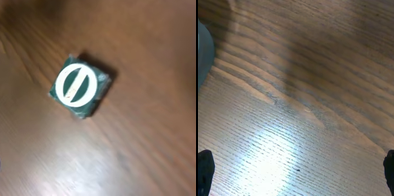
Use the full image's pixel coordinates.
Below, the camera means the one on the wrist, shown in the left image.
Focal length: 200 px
In this picture, how far from the camera is the packet at (79, 87)?
=> Approximately 0.25 m
The packet at (79, 87): how wide?
=> Approximately 0.07 m
